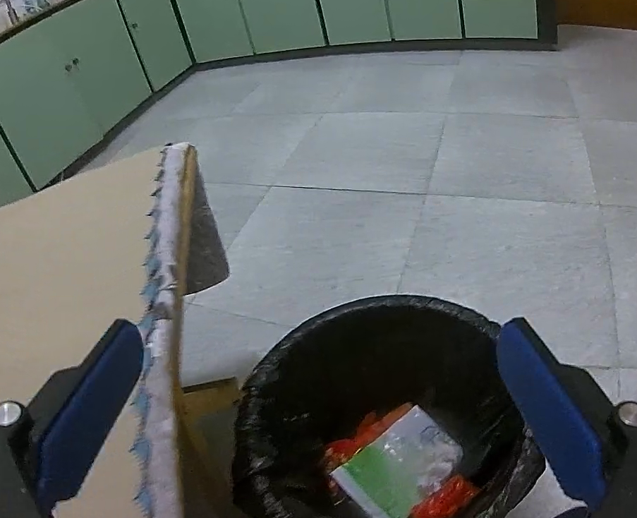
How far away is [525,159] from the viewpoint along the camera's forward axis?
3.740 feet

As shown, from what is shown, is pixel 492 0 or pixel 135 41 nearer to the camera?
pixel 492 0

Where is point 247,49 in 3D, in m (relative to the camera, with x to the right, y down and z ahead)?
(-0.407, -1.178, 2.237)

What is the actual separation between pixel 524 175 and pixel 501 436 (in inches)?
33.82

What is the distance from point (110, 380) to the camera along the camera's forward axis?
97mm

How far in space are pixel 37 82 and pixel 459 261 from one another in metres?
1.826

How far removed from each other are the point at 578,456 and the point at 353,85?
185.1 centimetres

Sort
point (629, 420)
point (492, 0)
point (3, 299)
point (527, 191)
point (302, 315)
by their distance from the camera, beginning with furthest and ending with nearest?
point (492, 0)
point (527, 191)
point (302, 315)
point (3, 299)
point (629, 420)

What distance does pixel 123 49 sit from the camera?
74.81 inches

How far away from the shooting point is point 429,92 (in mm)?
1562

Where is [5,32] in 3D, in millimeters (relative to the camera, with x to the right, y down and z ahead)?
(-1336, -902, 1285)

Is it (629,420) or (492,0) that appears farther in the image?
(492,0)

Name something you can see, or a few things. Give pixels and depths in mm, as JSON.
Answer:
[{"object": "black-lined trash bin", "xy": [377, 308], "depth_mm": 551}, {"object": "green-and-white packet", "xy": [391, 477], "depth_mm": 539}]

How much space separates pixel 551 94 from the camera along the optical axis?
1.366 m

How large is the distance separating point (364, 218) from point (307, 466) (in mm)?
725

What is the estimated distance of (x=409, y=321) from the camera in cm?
55.1

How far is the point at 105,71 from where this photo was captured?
72.28 inches

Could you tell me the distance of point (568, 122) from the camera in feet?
4.009
